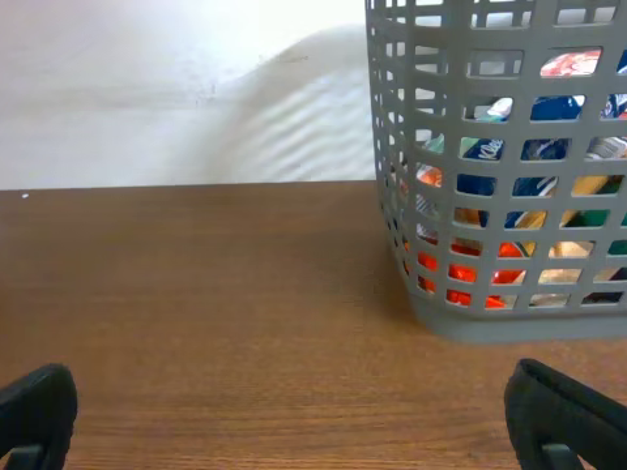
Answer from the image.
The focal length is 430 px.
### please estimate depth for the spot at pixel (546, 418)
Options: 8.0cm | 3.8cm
8.0cm

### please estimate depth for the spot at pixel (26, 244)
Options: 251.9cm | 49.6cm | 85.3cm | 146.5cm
49.6cm

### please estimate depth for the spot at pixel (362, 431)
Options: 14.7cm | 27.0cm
27.0cm

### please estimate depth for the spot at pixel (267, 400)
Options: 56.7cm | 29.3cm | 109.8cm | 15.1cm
29.3cm

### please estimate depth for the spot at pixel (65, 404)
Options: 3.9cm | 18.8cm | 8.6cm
8.6cm

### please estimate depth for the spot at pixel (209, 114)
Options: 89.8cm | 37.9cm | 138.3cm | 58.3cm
58.3cm

